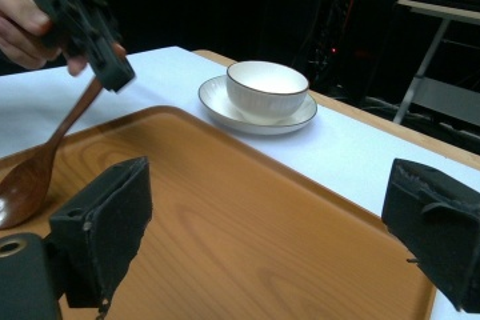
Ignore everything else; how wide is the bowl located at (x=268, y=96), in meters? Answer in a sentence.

The span of the bowl located at (x=268, y=96) from edge to edge is 0.103 m.

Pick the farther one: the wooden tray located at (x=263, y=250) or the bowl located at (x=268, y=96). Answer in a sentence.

Depth comparison of the wooden tray located at (x=263, y=250) and the bowl located at (x=268, y=96): the farther is the bowl.

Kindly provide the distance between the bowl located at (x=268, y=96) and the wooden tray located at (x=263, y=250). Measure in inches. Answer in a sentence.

The Euclidean distance from the bowl located at (x=268, y=96) to the wooden tray located at (x=263, y=250) measures 7.5 in.

